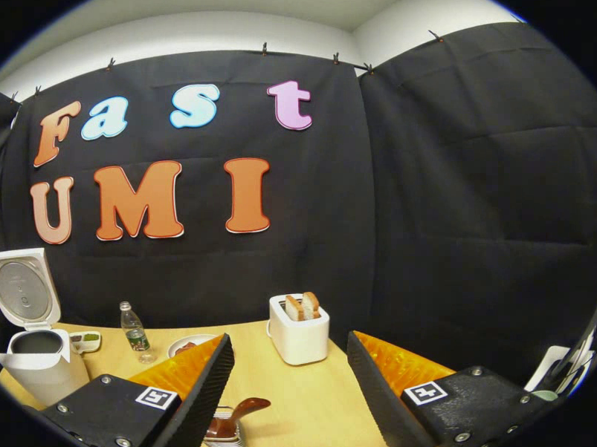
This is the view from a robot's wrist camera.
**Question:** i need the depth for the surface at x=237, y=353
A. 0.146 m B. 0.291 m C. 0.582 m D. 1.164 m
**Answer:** C

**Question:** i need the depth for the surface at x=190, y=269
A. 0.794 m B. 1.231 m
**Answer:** A

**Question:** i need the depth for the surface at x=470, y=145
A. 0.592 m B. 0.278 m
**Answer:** A

